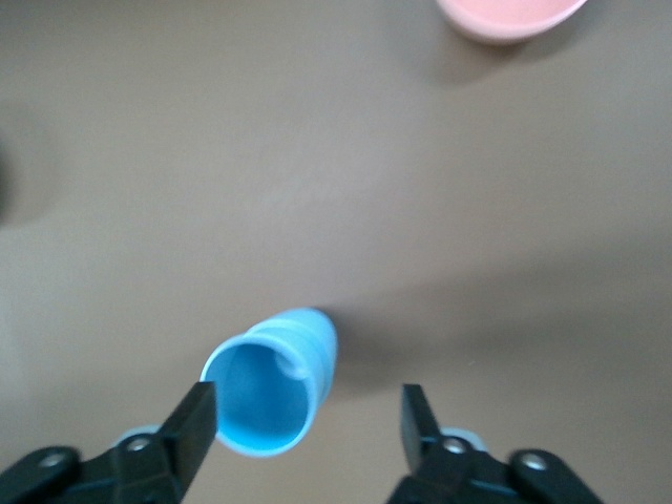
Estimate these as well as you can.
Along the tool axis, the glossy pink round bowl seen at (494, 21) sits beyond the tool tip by 7 in.
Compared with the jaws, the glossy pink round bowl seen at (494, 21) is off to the right.
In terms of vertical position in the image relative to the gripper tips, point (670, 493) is further down.
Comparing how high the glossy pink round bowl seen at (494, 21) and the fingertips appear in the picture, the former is higher.
